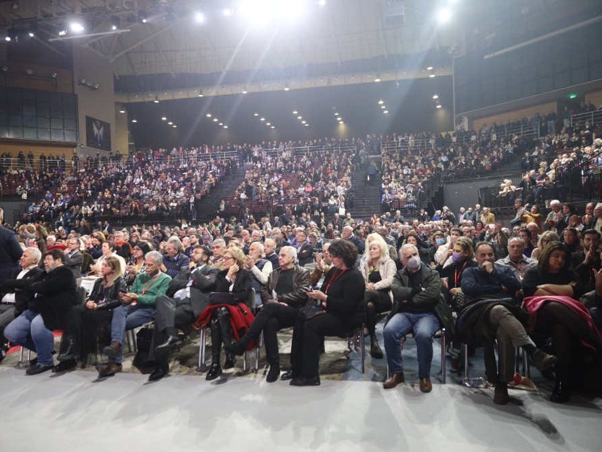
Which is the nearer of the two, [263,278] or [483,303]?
[483,303]

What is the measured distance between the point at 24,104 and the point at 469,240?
27857mm

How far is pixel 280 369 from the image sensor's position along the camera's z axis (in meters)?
4.09

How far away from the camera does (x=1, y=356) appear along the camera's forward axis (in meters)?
4.82

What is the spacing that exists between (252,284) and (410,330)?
5.50ft

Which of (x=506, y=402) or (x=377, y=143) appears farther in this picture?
(x=377, y=143)

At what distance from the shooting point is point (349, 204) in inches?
645

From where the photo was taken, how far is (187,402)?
353 centimetres

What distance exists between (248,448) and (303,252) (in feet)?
14.0

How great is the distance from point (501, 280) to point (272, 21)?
22.2 meters

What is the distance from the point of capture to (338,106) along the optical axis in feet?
92.3

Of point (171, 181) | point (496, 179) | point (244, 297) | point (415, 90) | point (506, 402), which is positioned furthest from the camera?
point (415, 90)

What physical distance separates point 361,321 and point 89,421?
2.38m

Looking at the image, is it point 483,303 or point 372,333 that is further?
point 372,333

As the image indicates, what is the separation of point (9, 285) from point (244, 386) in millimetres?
2939

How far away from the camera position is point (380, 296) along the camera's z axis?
14.5ft

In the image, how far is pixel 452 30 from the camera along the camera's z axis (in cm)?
2239

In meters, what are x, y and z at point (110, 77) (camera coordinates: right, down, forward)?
(-12.61, -9.84, 27.70)

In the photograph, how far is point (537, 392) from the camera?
3.37 m

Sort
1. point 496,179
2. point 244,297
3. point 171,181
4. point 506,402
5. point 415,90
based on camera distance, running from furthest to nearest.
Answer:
point 415,90
point 171,181
point 496,179
point 244,297
point 506,402

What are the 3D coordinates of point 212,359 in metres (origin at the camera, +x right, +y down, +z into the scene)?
(-0.87, 1.31, 4.08)

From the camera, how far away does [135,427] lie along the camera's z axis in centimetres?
313

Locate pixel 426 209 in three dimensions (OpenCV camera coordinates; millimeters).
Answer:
(4786, -646, 15729)
